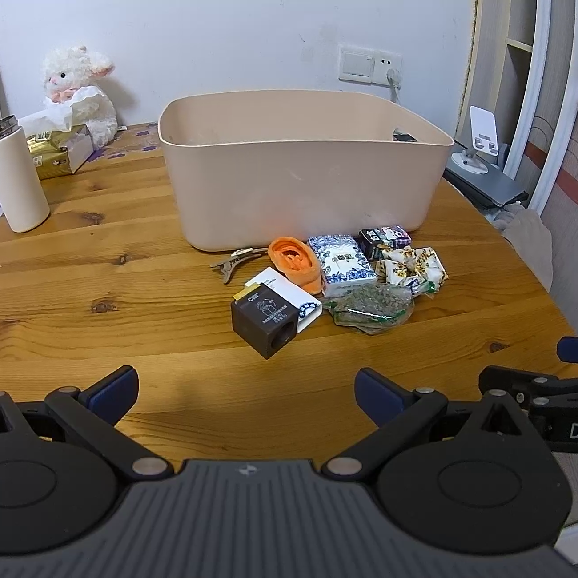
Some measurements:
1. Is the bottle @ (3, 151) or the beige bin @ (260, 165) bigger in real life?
The beige bin.
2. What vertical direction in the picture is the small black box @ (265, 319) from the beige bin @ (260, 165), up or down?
Down.
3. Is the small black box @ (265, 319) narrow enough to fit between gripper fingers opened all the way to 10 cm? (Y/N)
Y.
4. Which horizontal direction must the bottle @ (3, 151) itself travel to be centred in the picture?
Right.
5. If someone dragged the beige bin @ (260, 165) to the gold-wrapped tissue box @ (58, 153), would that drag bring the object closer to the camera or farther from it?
Farther.
